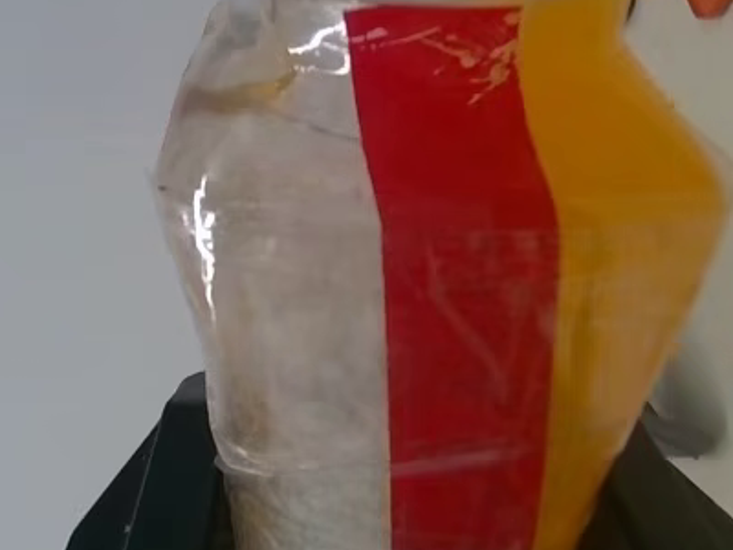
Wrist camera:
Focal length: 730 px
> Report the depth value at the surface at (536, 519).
Approx. 6.4 cm
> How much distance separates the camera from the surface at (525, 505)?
Approx. 6.3 cm
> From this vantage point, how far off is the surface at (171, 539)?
Approx. 6.0 cm
